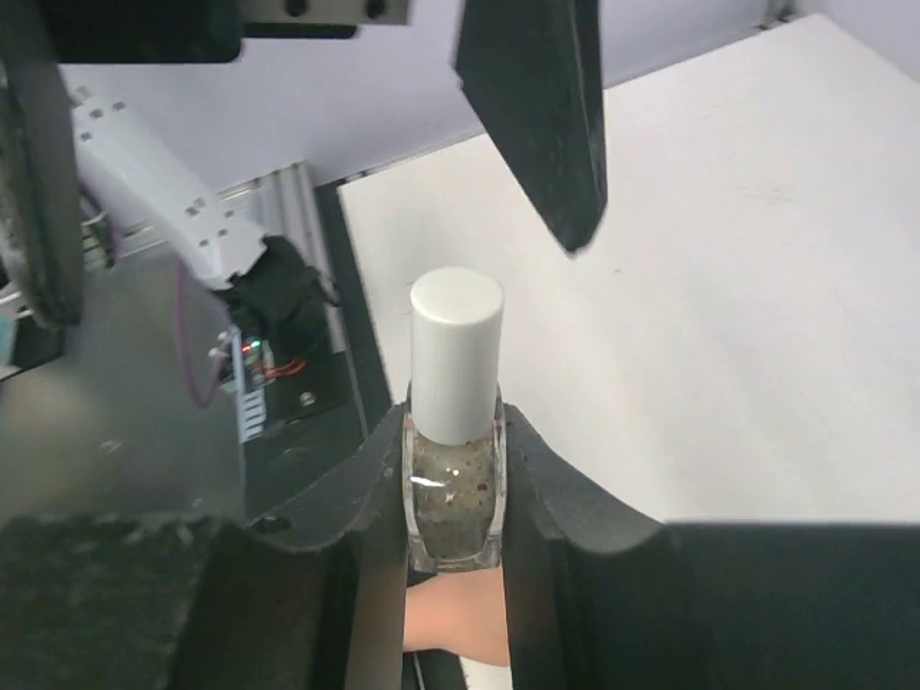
the white cylindrical cap observed depth = 9.4 cm
the small whitish glitter polish bottle z-depth = 10.7 cm
length estimate for the white cylindrical cap = 3.4 cm
the small whitish glitter polish bottle width, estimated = 2.2 cm
width of the white cylindrical cap = 1.5 cm
dist the small whitish glitter polish bottle at [454, 485] to the white cylindrical cap at [457, 302] = 3.6 cm
